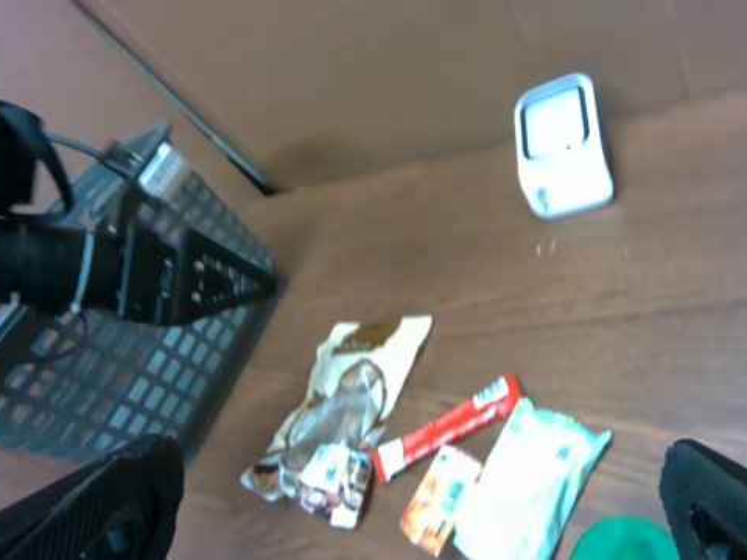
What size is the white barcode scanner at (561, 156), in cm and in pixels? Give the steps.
True size ≈ 14.4 cm
Opposite edges: (547, 83), (572, 211)
Apparent size = sqrt((572 - 547)^2 + (211 - 83)^2) = 130 px
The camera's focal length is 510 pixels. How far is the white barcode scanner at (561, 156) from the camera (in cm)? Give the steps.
Distance from the camera = focal length * true size / apparent size = 510 * 14.4 / 130 = 56.5 cm
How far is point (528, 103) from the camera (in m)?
0.56
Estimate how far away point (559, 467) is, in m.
0.37
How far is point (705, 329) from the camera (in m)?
0.39
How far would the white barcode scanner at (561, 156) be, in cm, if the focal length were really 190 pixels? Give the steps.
Distance from the camera = focal length * true size / apparent size = 190 * 14.4 / 130 = 21.0 cm
